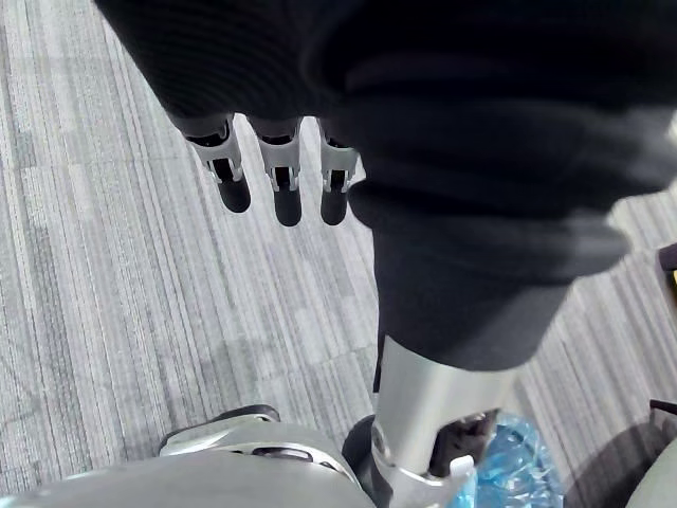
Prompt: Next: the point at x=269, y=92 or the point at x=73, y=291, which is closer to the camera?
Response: the point at x=269, y=92

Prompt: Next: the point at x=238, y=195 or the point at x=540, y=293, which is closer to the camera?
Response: the point at x=540, y=293

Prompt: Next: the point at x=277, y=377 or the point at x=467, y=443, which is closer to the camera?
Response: the point at x=467, y=443

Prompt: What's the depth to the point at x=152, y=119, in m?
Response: approx. 0.602 meters

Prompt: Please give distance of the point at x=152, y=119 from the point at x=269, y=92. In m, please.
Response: approx. 0.676 meters

